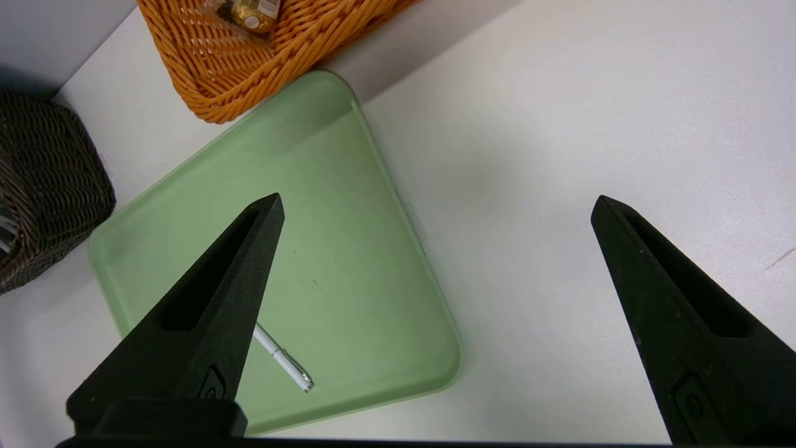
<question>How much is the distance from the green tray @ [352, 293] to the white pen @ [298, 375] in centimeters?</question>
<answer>9.9 cm</answer>
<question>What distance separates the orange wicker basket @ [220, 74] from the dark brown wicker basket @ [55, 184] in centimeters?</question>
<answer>23.7 cm</answer>
